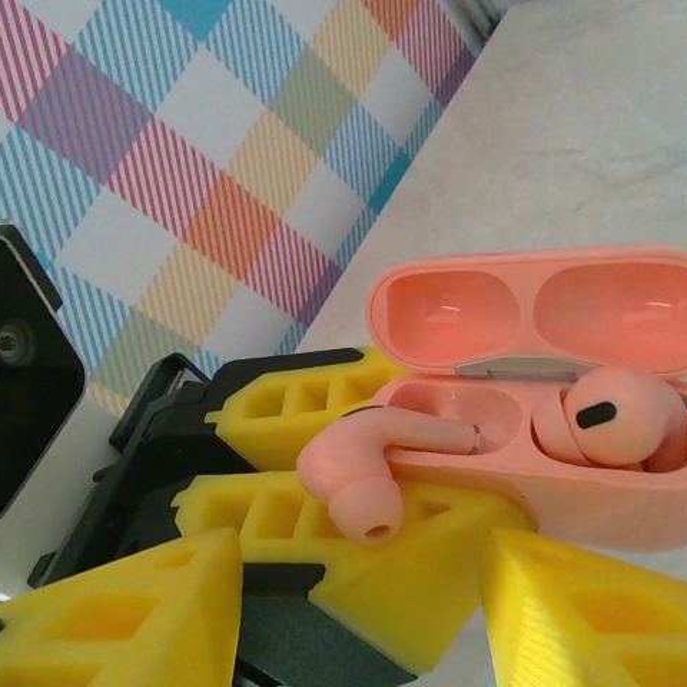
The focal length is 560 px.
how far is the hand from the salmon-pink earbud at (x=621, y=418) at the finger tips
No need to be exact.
approx. 46 mm
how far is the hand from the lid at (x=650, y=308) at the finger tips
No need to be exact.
approx. 62 mm
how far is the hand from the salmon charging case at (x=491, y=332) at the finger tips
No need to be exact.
approx. 45 mm
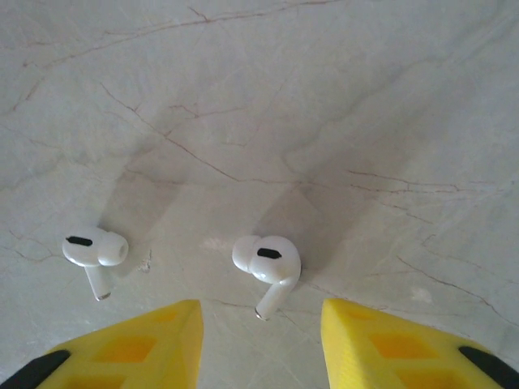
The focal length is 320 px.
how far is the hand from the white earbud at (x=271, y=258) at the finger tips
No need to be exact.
approx. 19 mm
